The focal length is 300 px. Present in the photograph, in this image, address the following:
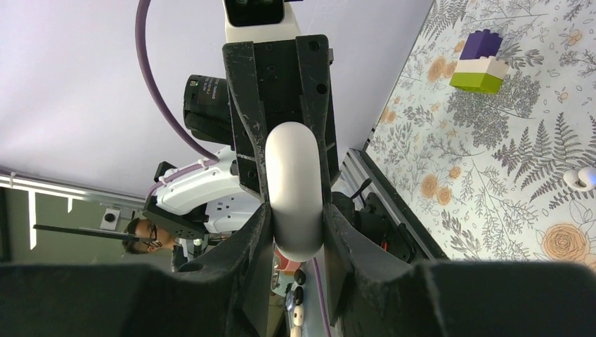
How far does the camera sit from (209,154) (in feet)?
1.20

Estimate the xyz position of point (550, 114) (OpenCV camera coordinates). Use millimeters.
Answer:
(281, -65, 337)

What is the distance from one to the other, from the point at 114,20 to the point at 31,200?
286.3 centimetres

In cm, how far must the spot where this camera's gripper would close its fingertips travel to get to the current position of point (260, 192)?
5.3

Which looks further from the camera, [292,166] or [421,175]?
[421,175]

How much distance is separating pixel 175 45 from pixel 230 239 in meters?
0.69

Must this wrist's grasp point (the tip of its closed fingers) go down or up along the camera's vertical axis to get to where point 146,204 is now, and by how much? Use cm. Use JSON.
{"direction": "down", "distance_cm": 3.2}

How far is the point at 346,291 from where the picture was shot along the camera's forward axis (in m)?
0.07

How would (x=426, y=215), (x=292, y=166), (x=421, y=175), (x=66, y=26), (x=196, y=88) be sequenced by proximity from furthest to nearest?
(x=66, y=26) > (x=421, y=175) > (x=426, y=215) > (x=196, y=88) > (x=292, y=166)

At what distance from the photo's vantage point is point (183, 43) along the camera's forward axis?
2.190 feet

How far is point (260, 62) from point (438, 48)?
47.7 centimetres

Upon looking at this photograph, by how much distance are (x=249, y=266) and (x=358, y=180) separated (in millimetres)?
685

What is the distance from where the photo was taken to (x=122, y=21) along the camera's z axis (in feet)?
2.07

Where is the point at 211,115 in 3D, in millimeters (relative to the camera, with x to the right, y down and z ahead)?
(-85, -54, 291)

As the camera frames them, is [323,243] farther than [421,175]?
No

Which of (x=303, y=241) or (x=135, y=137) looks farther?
(x=135, y=137)

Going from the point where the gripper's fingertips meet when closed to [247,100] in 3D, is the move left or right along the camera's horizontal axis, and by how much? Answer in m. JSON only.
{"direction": "left", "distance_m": 0.033}

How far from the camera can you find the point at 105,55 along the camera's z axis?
65.8 cm

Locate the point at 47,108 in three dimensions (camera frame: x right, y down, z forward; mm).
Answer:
(-584, -147, 692)

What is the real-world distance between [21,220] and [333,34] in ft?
10.52

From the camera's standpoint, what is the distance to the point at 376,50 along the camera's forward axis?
73.1cm

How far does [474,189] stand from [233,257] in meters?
0.42

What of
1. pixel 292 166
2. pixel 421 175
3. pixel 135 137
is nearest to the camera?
pixel 292 166

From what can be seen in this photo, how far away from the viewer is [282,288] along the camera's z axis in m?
1.05

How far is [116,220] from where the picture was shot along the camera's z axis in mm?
807

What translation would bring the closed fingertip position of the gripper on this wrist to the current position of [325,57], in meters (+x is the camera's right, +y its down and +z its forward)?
(0.017, -0.096, 0.056)

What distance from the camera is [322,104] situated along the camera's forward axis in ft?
0.63
